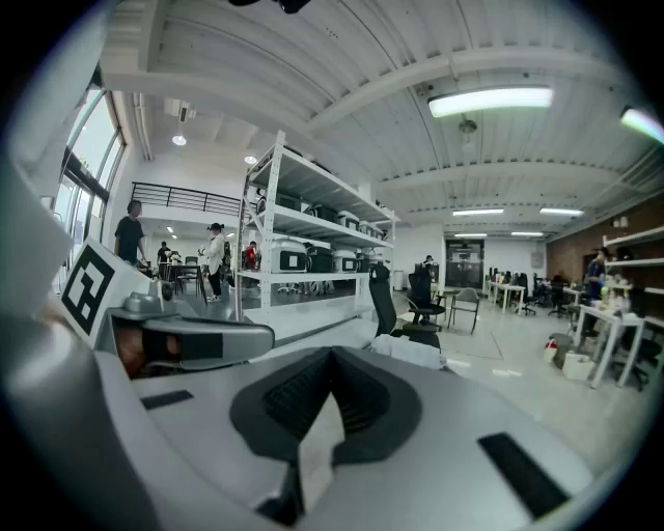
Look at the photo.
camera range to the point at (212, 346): 9.2 centimetres
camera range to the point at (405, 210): 421.7 centimetres
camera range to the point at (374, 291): 122.2 centimetres
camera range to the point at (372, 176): 277.5 centimetres
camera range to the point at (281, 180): 125.9 centimetres
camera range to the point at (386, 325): 121.0 centimetres
